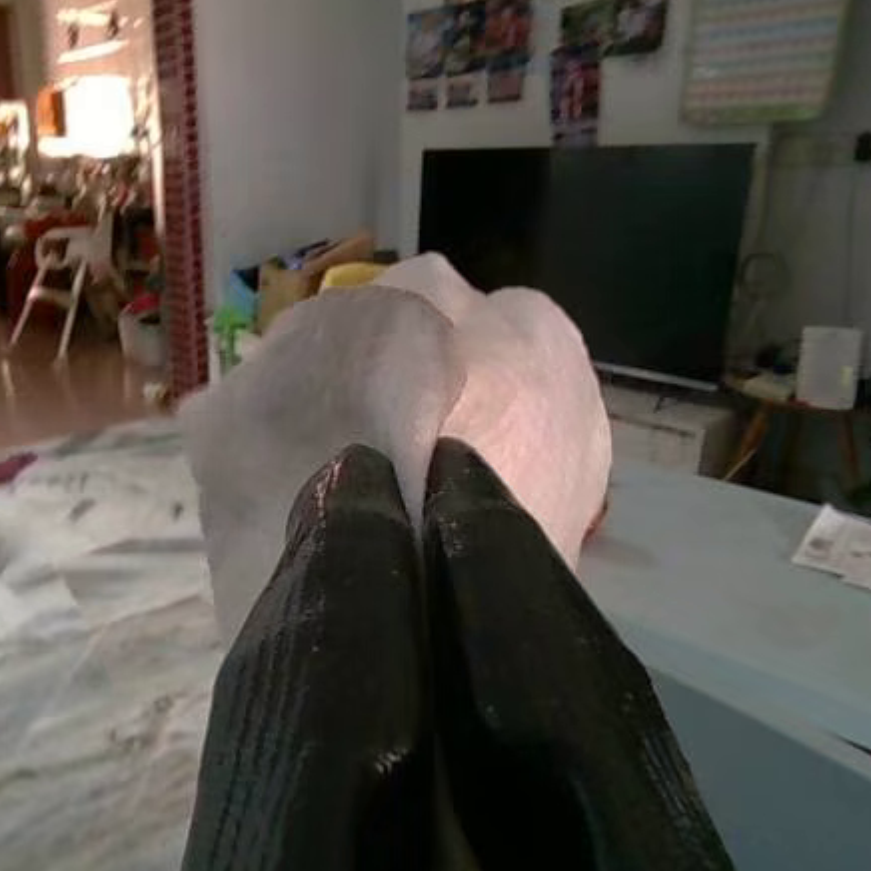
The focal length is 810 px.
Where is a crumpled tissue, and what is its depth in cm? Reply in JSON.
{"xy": [376, 400], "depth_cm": 10.0}
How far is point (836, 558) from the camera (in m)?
1.072
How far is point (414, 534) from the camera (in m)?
0.078
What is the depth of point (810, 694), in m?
0.838
